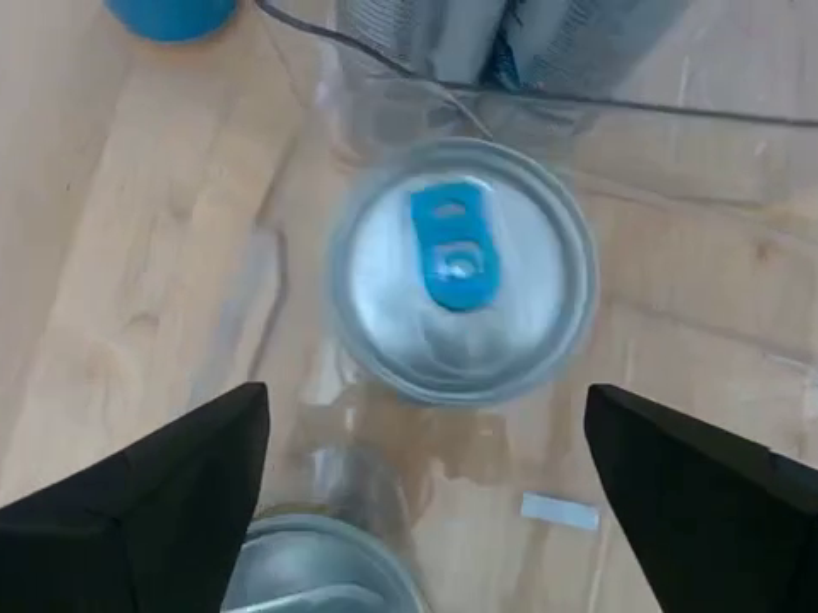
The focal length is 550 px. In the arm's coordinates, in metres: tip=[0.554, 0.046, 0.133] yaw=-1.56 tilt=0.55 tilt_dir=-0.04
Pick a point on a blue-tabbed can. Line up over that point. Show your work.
Blue-tabbed can: at (460, 271)
Going straight down, the gripper lands at: (438, 407)
Gap right in the image ~ 0.003 m
Gap up in the image ~ 0.024 m
Image right, in the arm's axes = (cos(yaw), sin(yaw)) = (cos(-1.56), sin(-1.56)) = (0.011, -1.000)
Image up, in the arm's axes = (-sin(yaw), cos(yaw)) = (1.000, 0.011)
Move = gap right * image right + gap up * image up = 0.003 * (0.011, -1.000) + 0.024 * (1.000, 0.011) = (0.024, -0.003) m
New position = tip + move = (0.554, 0.046) + (0.024, -0.003) = (0.578, 0.043) m
Length of the move = sqrt(0.024**2 + (-0.003)**2) = 0.024 m
Lined up already (within 0.02 m)? 0.024 >= 0.02, so no
